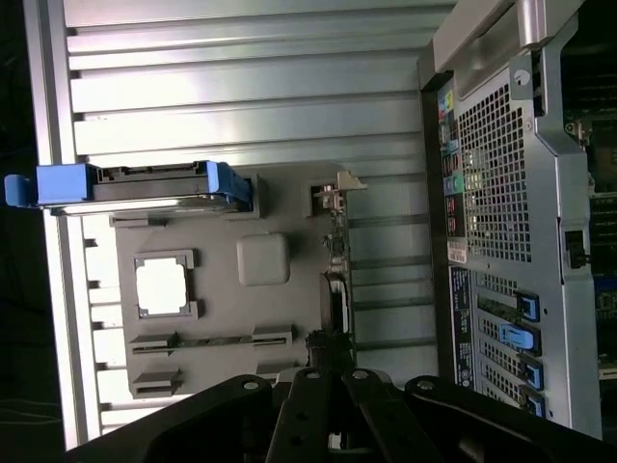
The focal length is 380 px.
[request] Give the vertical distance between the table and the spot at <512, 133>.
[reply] 130 mm.
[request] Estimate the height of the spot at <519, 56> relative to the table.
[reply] 152 mm.
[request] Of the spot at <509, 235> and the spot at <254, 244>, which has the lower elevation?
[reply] The spot at <509, 235>.
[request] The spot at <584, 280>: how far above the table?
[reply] 167 mm.
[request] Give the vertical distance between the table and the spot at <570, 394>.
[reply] 167 mm.
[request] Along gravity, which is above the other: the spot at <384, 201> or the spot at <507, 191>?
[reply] The spot at <507, 191>.
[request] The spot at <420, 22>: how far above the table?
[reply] 0 mm.
